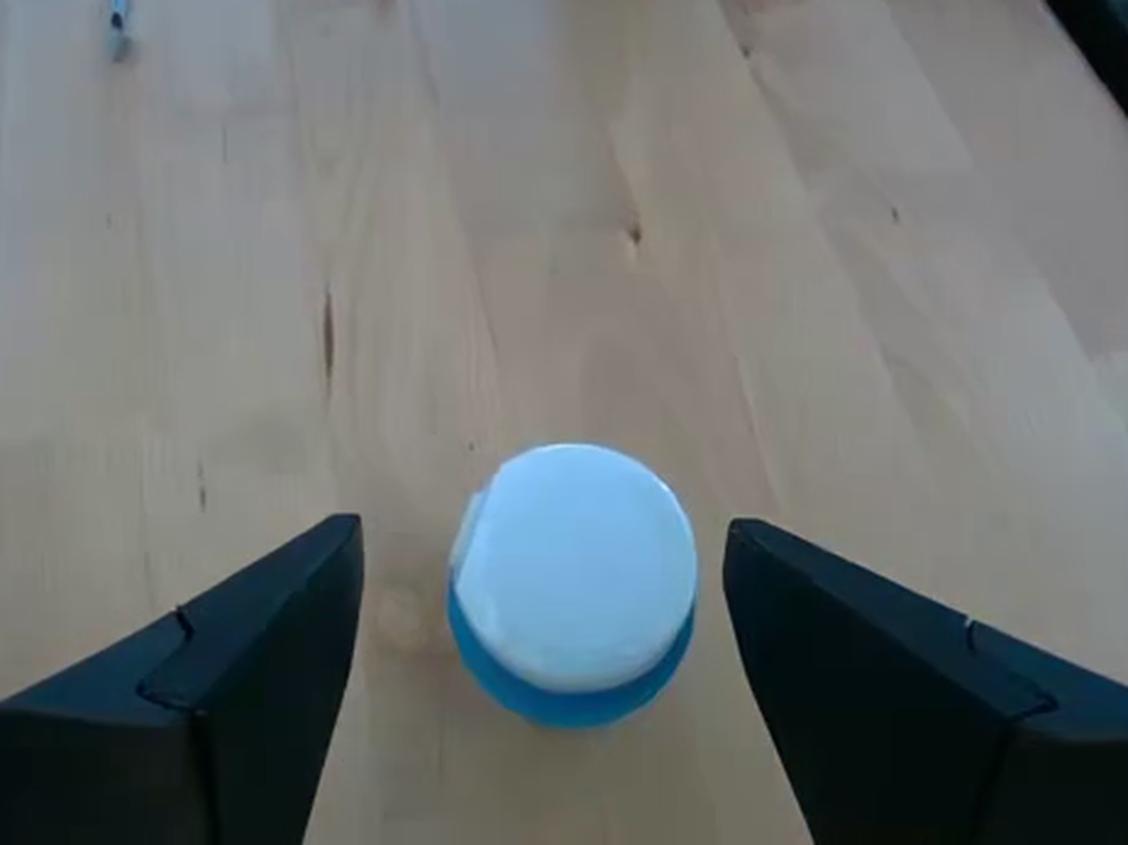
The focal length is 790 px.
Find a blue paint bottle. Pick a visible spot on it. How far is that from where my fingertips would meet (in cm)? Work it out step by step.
Where the fingertips would meet: pixel (542, 551), depth ≈ 11.0 cm
Blue paint bottle: pixel (570, 580), depth ≈ 8.7 cm
Ahead = object depth - fingertip depth = 8.7 - 11.0 = -2.3 cm
Right of the fingertips ≈ 0.1 cm
Down from the fingertips ≈ -0.1 cm
Total distance = sqrt(ahead^2 + right^2 + down^2) = sqrt((-2.3)^2 + 0.1^2 + (-0.1)^2) = 2.3 cm
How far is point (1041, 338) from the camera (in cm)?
19.7
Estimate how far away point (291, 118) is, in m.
0.246
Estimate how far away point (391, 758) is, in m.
0.171
